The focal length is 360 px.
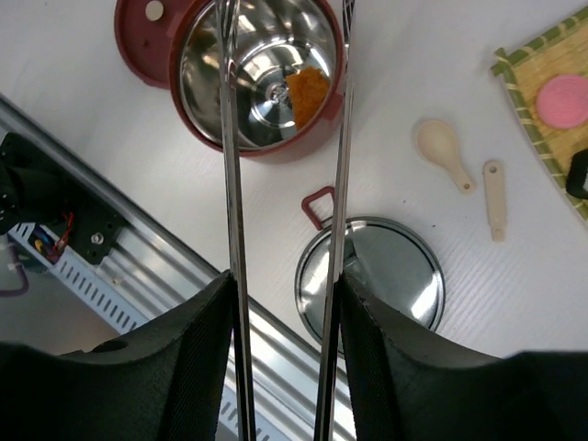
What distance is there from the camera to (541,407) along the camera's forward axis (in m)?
0.032

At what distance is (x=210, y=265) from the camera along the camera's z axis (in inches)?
15.76

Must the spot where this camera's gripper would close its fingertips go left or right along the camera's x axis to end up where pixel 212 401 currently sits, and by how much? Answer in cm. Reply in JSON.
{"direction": "left", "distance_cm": 1.9}

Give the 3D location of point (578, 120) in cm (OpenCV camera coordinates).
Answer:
(23.6, -8.5, 29.5)

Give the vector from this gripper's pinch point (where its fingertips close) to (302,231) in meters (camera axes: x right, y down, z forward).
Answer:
(0.013, -0.012, 0.222)

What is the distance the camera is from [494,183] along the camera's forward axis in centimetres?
32.3

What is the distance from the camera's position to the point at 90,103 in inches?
16.84

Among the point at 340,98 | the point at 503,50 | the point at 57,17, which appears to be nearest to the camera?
the point at 340,98

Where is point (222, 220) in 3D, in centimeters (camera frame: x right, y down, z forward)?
(-7.7, -0.3, 39.2)

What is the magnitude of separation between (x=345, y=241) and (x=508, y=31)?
0.780 feet

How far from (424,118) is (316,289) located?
0.195 metres

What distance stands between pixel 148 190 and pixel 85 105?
13.4 cm

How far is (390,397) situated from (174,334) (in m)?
0.047

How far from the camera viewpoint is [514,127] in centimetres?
32.0

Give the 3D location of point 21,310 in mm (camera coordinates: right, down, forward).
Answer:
(-364, 117, 476)

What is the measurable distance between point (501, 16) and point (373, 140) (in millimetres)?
154

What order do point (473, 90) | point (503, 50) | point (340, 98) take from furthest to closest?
point (473, 90), point (503, 50), point (340, 98)

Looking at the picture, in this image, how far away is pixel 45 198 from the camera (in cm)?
39.1

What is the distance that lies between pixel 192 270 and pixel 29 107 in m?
0.301

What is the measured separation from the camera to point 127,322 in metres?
0.426

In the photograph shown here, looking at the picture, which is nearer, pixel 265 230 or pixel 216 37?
pixel 216 37

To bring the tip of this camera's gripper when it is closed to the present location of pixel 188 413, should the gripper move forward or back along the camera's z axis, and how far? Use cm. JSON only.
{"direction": "back", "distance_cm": 7.4}

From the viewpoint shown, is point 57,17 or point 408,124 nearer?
point 408,124

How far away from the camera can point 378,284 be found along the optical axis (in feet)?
1.131

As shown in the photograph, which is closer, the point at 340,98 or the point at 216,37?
the point at 340,98

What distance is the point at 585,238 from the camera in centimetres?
31.0

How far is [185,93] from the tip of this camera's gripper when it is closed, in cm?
22.1
